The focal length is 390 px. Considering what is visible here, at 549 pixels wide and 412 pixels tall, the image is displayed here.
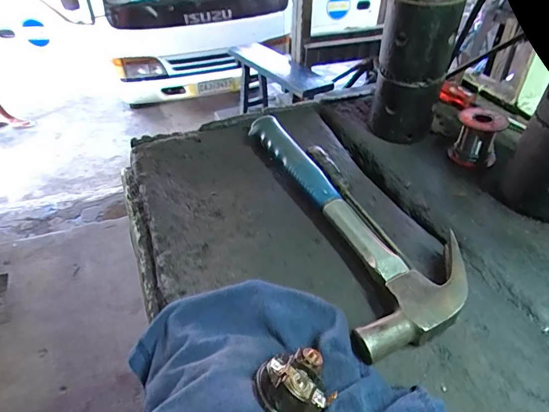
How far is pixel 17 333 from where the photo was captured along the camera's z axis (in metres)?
1.256

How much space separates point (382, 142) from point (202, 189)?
0.243 m

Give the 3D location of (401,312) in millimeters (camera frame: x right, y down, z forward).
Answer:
(98, 82, 298)

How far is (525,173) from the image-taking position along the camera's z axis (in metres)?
0.384

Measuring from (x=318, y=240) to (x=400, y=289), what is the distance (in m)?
0.105

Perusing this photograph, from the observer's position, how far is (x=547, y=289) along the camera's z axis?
1.082 ft

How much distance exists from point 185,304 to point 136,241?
135 mm

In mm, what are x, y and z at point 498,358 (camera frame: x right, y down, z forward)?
(166, 113, 287)

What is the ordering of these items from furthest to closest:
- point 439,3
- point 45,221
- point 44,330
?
point 45,221
point 44,330
point 439,3

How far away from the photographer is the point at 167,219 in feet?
1.373

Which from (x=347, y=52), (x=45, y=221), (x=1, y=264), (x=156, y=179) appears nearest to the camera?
(x=156, y=179)

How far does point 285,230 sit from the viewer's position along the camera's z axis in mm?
405

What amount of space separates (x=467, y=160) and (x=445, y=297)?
236 millimetres

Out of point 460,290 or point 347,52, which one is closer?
point 460,290

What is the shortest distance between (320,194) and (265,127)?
0.136 m

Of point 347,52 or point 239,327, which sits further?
point 347,52

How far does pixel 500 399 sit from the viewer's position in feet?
0.874

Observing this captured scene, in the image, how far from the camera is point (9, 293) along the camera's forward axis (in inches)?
54.99

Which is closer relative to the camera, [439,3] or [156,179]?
[439,3]

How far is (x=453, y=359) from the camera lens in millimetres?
291

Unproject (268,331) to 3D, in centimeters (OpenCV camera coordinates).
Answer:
(-0.5, 9.7, 29.8)

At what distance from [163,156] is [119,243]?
1.190 meters

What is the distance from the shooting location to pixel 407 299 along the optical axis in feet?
0.997
